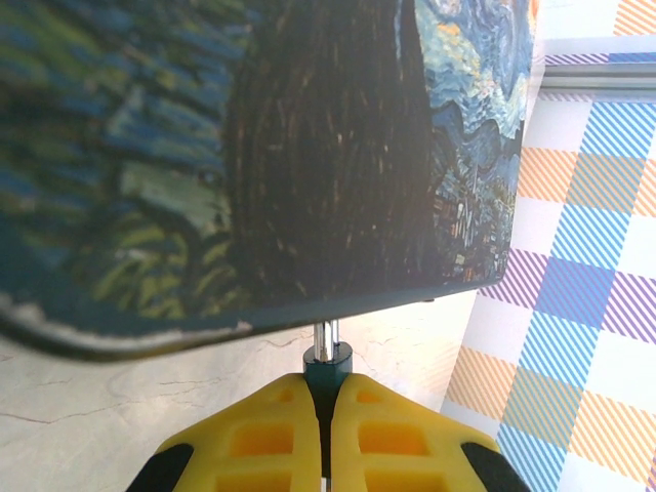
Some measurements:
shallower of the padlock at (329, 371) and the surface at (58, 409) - The padlock at (329, 371)
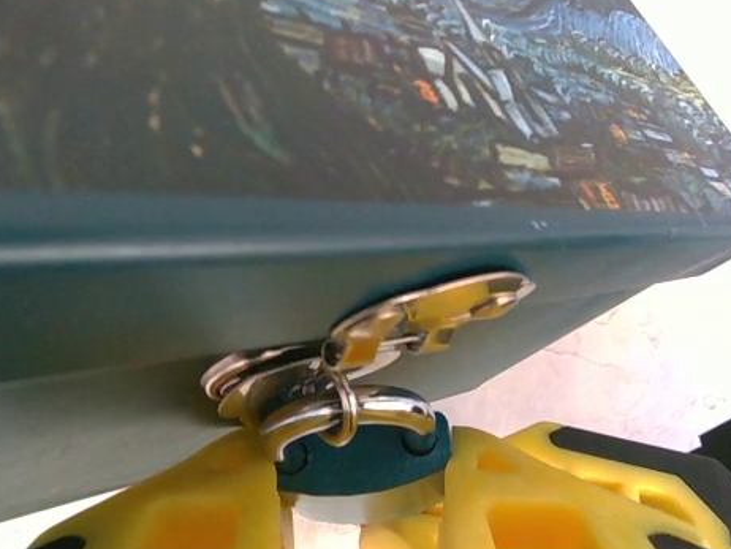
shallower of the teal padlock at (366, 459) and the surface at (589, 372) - The teal padlock at (366, 459)
